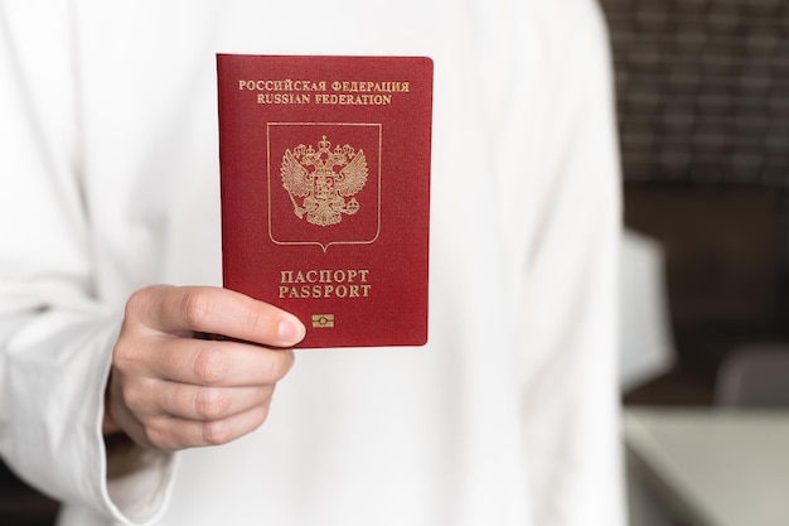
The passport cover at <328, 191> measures 9.0 cm across.
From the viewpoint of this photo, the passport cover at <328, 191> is 64.3 cm away.
